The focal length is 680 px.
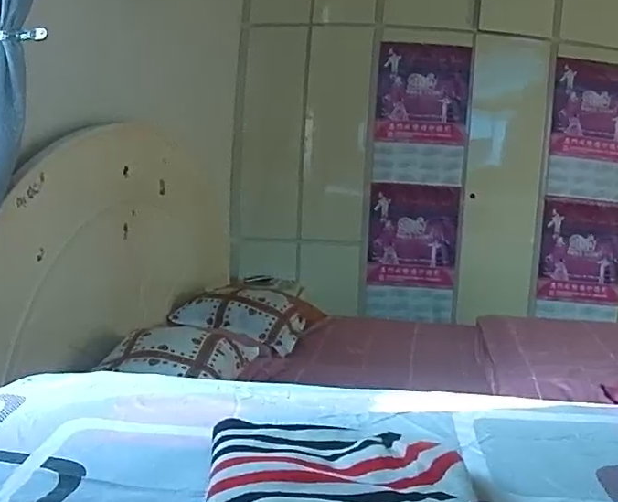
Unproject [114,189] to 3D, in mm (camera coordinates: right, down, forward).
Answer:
(-519, -180, 1784)

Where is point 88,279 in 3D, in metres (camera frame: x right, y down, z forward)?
(-0.549, 0.047, 1.647)

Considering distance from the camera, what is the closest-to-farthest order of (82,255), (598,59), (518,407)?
(518,407), (82,255), (598,59)

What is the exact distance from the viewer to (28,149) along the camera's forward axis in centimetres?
149.5

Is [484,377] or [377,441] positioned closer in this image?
[377,441]

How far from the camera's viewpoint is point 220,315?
214.8cm

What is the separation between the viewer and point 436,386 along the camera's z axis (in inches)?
70.88

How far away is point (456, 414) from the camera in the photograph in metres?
0.804

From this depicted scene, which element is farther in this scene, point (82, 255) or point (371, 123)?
point (371, 123)

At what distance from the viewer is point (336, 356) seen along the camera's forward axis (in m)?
2.057

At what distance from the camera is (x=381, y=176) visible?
2.986m

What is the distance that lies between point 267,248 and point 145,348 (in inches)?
61.71

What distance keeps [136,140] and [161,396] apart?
1193 millimetres

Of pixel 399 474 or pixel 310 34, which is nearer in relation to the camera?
pixel 399 474

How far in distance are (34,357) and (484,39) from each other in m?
2.265

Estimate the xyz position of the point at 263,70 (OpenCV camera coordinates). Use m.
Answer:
(-0.223, -0.805, 2.989)

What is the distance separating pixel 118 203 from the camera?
5.915ft

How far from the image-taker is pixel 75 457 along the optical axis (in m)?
0.669

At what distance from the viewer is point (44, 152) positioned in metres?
1.461

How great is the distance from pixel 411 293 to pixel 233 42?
1.377 meters

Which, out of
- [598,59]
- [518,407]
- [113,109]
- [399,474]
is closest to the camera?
[399,474]

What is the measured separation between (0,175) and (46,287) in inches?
13.37

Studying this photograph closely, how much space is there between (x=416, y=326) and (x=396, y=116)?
39.73 inches
